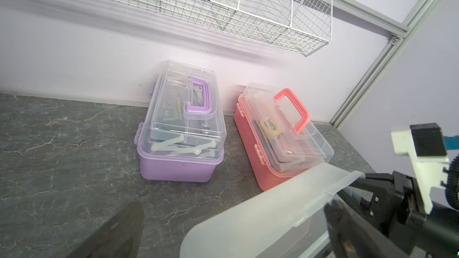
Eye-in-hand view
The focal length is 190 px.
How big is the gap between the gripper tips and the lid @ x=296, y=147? 31.6 cm
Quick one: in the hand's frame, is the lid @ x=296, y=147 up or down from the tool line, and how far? 15.5 cm down
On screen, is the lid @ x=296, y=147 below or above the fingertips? above
